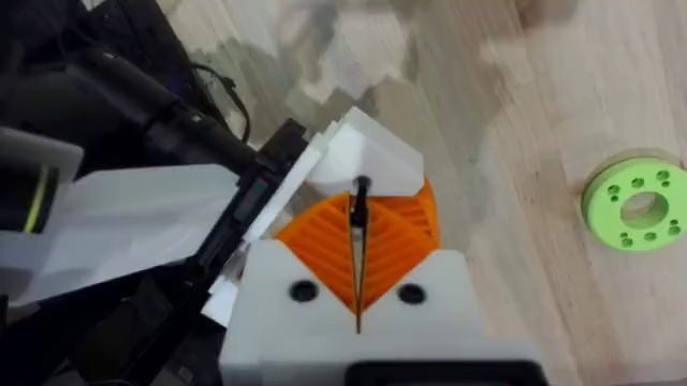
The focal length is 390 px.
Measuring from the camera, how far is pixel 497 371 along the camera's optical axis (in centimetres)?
8.9

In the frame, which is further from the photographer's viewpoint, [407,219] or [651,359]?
[651,359]

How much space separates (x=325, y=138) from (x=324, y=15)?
7.72 inches

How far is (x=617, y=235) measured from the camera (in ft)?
1.188

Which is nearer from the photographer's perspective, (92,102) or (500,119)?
(92,102)

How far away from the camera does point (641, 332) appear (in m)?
0.423

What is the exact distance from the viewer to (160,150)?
21.0 centimetres

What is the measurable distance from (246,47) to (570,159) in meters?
0.320

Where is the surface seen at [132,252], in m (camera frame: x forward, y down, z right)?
(0.177, 0.029, -0.097)

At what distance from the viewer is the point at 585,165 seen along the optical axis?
0.363 metres

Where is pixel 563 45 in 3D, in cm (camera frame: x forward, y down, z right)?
(32.8, -11.9, 17.9)

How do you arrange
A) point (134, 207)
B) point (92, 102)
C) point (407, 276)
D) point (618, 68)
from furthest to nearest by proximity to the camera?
point (618, 68)
point (92, 102)
point (134, 207)
point (407, 276)

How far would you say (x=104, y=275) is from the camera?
0.174 m

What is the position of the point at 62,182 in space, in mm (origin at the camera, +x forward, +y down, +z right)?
(118, -1, -86)

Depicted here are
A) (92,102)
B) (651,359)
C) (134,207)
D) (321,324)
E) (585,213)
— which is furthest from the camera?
(651,359)

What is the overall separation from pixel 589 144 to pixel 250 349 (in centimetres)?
36.1

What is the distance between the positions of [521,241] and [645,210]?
11.3 cm

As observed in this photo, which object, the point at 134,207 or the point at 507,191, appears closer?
the point at 134,207

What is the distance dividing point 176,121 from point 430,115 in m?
0.232

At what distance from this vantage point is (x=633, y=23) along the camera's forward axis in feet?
1.029

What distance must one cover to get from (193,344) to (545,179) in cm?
181.7

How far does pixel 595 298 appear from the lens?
1.363ft

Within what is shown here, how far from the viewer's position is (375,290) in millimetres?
126
